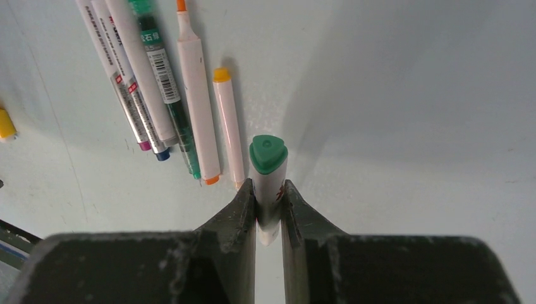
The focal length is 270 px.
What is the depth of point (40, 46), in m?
0.179
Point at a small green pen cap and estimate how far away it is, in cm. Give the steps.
Pixel: (268, 151)
Edge pixels: (249, 154), (287, 154)
Size in pixels = 287 - 249 = 38 px
Actual size ≈ 1.4 cm
Depth = focal length × actual size / size in pixels = 270 × 1.4 / 38 = 9.9 cm
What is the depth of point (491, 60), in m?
0.107
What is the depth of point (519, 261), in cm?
15.3
